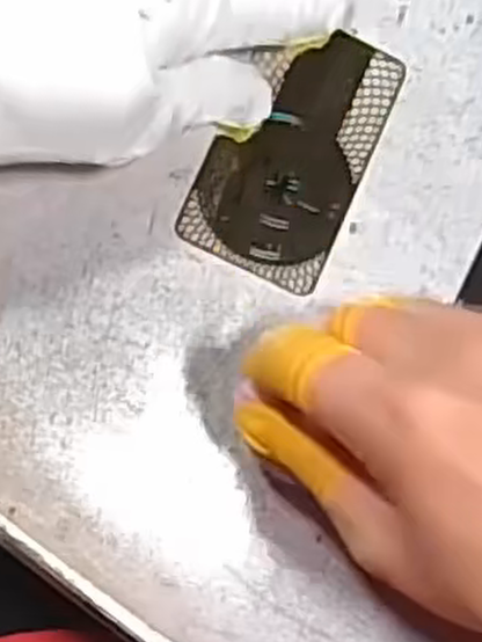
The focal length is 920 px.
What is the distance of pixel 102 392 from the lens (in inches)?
10.90

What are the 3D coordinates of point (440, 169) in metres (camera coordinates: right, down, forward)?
(0.065, -0.050, 0.314)

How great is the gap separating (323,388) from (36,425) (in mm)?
96

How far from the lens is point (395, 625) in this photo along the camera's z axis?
29.0cm

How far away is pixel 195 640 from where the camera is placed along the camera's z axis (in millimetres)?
274

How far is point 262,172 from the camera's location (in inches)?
11.68

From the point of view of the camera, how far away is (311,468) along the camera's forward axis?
0.806ft

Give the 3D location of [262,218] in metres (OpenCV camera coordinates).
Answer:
(0.006, -0.032, 0.295)

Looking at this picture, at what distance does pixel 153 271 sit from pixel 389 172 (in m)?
0.09

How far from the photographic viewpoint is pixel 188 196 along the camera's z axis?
29.2cm

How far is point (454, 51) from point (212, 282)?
115 millimetres

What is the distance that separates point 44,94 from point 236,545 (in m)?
0.14

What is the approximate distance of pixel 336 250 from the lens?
30.1 cm

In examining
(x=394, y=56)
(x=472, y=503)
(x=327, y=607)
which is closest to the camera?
(x=472, y=503)

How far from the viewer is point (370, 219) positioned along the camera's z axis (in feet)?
1.00

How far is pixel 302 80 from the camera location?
1.011 feet

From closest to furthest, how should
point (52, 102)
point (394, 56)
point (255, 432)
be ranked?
1. point (52, 102)
2. point (255, 432)
3. point (394, 56)

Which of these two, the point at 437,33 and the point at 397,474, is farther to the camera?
the point at 437,33

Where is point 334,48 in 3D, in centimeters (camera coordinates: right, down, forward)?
(3.0, -9.0, 31.2)

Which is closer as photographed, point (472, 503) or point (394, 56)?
point (472, 503)

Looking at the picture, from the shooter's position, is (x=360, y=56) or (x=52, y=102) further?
(x=360, y=56)

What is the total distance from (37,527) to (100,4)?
148 mm

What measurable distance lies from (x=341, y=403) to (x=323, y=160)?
11.1 centimetres
